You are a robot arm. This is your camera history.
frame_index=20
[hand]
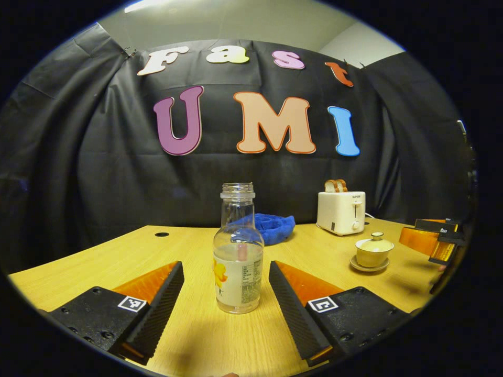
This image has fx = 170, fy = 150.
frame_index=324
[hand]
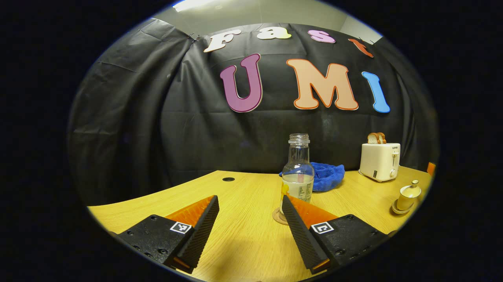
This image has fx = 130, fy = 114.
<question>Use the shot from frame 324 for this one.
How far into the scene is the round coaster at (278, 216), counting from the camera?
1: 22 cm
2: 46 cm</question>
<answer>1: 22 cm</answer>
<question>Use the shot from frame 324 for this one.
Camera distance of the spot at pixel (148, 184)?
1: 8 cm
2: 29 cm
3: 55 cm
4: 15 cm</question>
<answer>3: 55 cm</answer>
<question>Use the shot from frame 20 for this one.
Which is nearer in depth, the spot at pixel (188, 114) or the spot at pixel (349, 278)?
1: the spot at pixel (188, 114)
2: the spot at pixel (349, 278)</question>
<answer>2: the spot at pixel (349, 278)</answer>
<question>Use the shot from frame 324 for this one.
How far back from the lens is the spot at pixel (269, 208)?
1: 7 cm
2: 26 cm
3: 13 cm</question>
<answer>2: 26 cm</answer>
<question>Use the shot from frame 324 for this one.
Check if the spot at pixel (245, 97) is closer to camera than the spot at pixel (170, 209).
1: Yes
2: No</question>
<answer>2: No</answer>
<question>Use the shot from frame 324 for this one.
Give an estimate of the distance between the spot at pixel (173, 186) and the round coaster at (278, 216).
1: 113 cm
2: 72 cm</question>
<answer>2: 72 cm</answer>
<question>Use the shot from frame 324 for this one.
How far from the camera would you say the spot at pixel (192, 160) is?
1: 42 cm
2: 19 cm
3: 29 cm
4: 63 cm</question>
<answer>4: 63 cm</answer>
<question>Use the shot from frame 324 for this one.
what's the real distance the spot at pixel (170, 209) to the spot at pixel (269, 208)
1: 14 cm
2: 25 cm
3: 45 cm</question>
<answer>2: 25 cm</answer>
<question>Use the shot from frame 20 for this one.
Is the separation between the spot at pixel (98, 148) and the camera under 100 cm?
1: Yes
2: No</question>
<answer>1: Yes</answer>
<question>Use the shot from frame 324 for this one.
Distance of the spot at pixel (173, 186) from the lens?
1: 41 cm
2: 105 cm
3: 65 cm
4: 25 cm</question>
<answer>3: 65 cm</answer>
